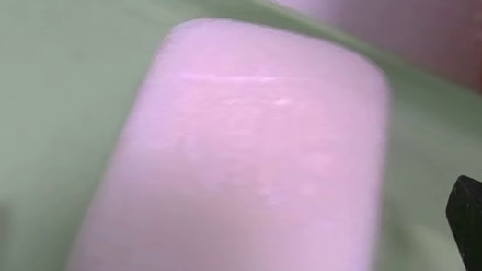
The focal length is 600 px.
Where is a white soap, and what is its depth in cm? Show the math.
Pixel: (221, 263)
Endpoints: (110, 159), (376, 237)
Size in the image = √((376 − 110)² + (237 − 159)²) = 277 px
True size ≈ 5.9 cm
Distance = focal length × true size ÷ size in the image = 600 × 5.9 ÷ 277 = 12.8 cm
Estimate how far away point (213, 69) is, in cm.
14.4
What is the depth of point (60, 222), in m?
0.151
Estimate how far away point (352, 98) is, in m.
0.139
